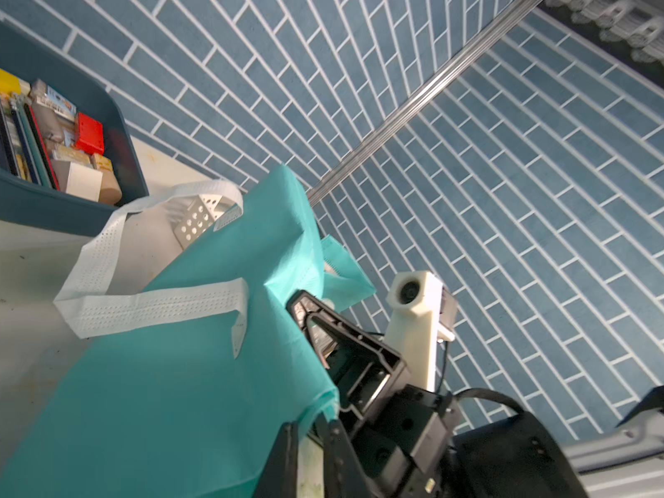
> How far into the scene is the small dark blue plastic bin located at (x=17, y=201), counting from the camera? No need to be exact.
0.26 m
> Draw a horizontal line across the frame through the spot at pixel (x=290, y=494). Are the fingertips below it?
No
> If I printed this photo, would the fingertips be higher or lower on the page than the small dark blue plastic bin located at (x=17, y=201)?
Lower
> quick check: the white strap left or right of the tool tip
Left
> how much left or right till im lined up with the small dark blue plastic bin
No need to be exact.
0.27 m to the left
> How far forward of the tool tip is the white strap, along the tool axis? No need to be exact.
0.07 m
